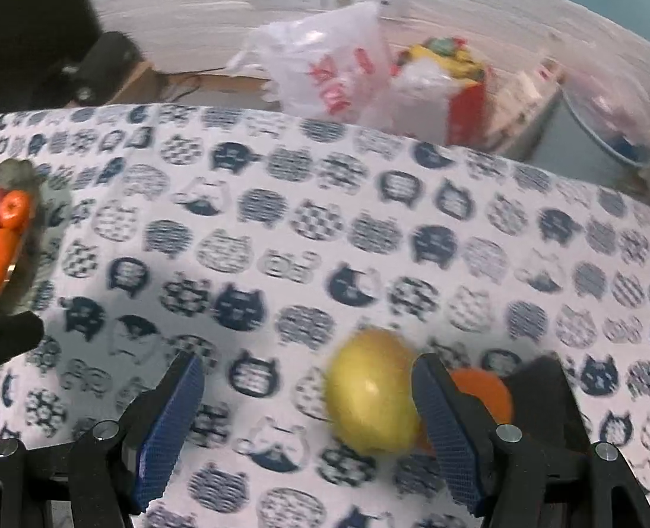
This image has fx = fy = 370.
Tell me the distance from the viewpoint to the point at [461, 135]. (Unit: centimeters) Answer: 61.7cm
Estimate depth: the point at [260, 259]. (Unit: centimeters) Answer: 28.7cm
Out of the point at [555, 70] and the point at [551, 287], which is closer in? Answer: the point at [551, 287]
